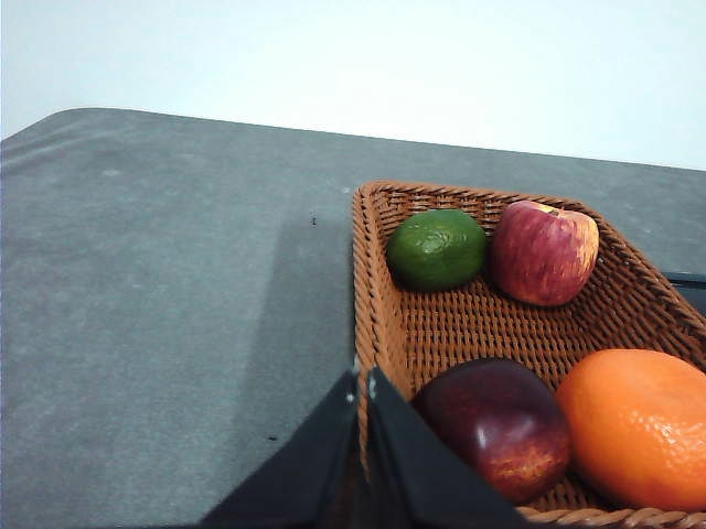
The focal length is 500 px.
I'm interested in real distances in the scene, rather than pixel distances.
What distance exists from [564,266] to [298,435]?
0.281m

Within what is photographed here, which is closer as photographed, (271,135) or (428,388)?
(428,388)

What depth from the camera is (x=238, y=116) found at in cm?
70.6

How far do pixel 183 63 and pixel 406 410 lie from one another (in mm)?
686

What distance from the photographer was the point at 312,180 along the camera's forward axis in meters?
0.564

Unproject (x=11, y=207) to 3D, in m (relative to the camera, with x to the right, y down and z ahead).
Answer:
(-0.301, -0.048, 0.426)

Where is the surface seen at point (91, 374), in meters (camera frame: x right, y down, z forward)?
(-0.153, 0.061, 0.279)

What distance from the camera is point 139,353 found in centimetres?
29.8

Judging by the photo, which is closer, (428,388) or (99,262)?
(428,388)

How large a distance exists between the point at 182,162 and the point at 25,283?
0.256 meters

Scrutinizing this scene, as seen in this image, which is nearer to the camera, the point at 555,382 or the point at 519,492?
the point at 519,492

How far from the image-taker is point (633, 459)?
0.669 feet

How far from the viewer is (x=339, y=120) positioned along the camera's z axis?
714 mm

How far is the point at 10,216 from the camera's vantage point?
1.361 feet

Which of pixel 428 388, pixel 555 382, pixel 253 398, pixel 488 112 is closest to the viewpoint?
pixel 428 388

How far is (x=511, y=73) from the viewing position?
2.250 feet

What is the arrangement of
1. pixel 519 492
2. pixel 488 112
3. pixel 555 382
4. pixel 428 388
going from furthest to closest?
pixel 488 112 > pixel 555 382 > pixel 428 388 > pixel 519 492

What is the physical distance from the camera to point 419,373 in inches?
11.62

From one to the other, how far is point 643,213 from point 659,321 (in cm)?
33.9

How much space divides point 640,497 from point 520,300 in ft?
0.596

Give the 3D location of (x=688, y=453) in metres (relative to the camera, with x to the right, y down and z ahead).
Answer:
(0.126, 0.075, 0.197)

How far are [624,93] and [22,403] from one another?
764 mm

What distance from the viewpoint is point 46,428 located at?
0.246m
